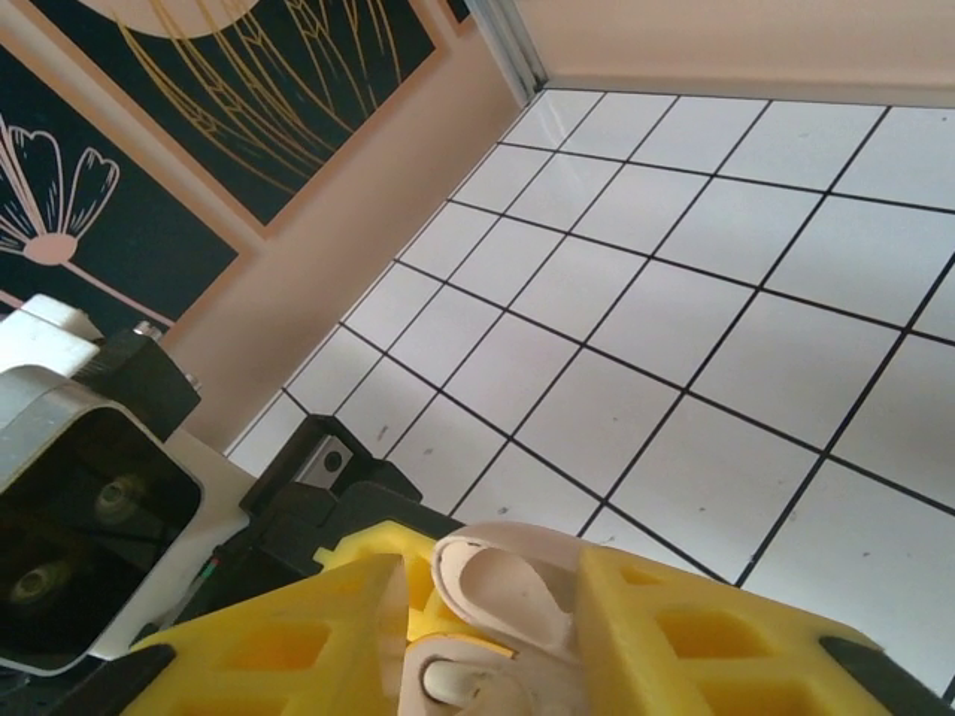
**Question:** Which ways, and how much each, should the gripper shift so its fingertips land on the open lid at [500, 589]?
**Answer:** 0.2 cm to the right, 0.7 cm down, 0.5 cm forward

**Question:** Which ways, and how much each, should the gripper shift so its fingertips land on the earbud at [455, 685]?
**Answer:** 0.6 cm to the left, 2.0 cm down, 0.4 cm back

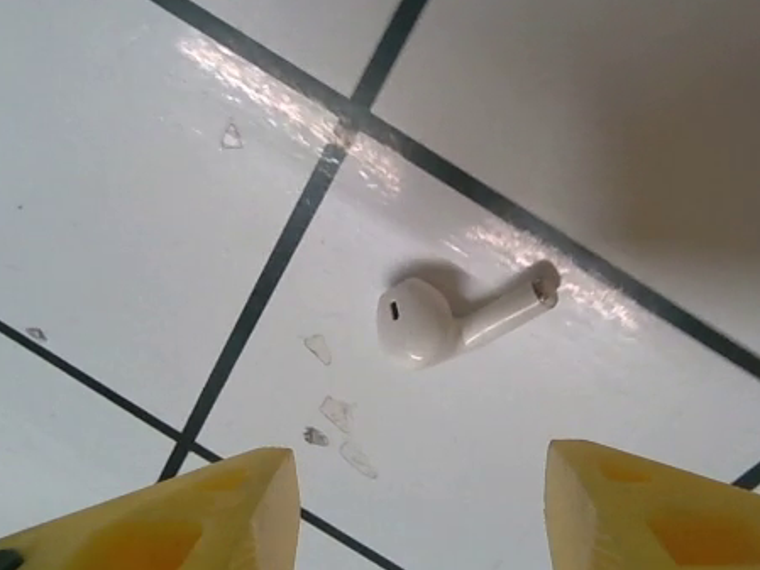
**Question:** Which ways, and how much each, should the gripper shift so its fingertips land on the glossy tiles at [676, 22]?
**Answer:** 3.7 cm to the right, 5.7 cm up, 3.1 cm forward

